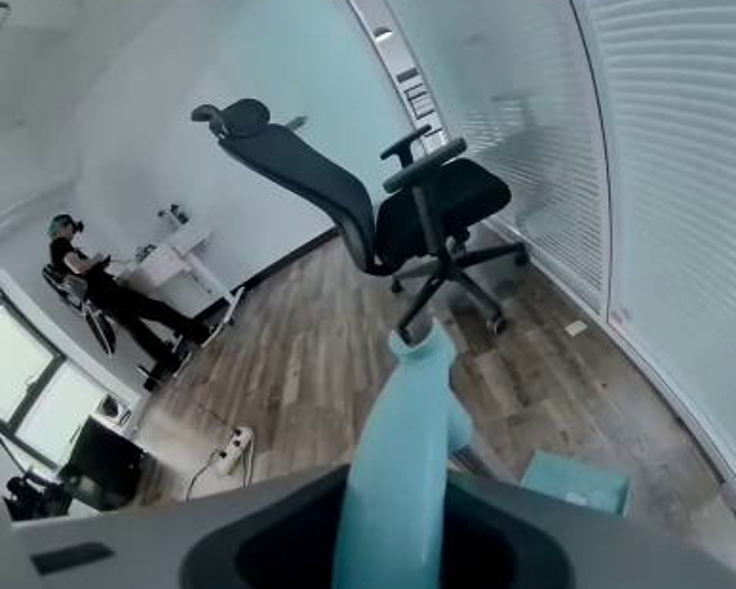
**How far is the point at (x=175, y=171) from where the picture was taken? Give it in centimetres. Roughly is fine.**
226 centimetres

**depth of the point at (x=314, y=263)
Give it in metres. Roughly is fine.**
2.53 metres

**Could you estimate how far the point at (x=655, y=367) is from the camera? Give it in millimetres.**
527 millimetres

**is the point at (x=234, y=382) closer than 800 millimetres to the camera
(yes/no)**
no

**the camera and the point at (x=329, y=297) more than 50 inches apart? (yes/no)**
yes

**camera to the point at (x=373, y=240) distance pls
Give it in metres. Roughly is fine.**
1.03 metres

